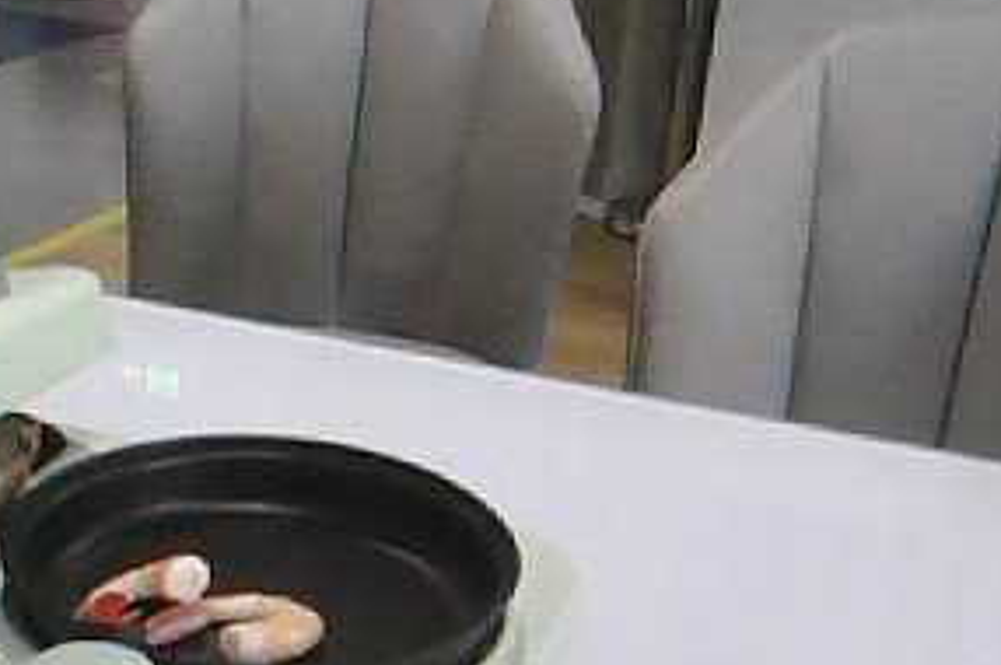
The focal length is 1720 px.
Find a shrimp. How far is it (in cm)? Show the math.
Position in the image: (267, 631)
Edges: (218, 630), (323, 630)
Size in the image = 323 - 218 = 105 px
Physical size ≈ 3.3 cm
Depth = focal length · physical size / size in the image = 1720 · 3.3 / 105 = 54.1 cm
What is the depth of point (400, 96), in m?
1.822
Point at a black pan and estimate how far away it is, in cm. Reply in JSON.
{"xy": [351, 533], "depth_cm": 60.9}
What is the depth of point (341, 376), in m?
0.912
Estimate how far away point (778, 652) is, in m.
0.675
